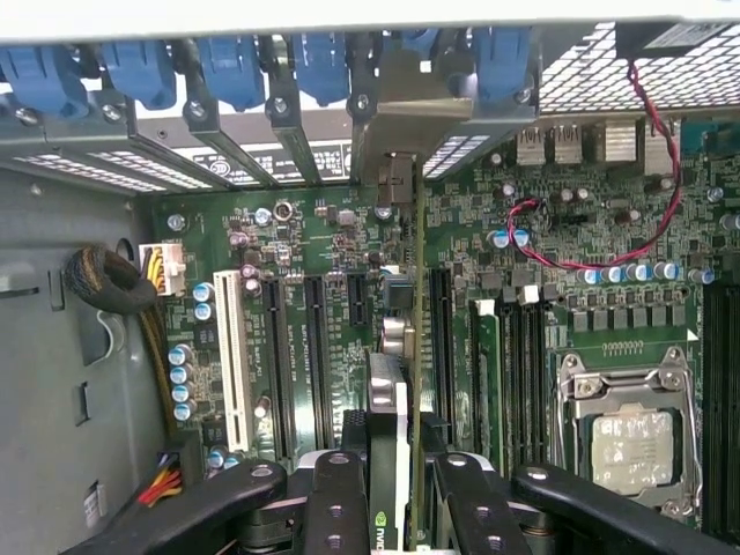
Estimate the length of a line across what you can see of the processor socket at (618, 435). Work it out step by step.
Physical size ≈ 7.3 cm
Edge pixels: (558, 439), (694, 432)
Size in the image = √((694 − 558)² + (439 − 432)²) = 136 px
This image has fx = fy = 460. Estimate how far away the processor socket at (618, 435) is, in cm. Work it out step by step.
Distance = focal length × physical size ÷ size in the image = 460 × 7.3 ÷ 136 = 24.7 cm
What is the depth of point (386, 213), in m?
0.221
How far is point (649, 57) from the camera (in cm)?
9.9
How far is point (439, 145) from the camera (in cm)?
13.7
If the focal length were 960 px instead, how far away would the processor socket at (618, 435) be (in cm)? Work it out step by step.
Distance = focal length × physical size ÷ size in the image = 960 × 7.3 ÷ 136 = 51.5 cm
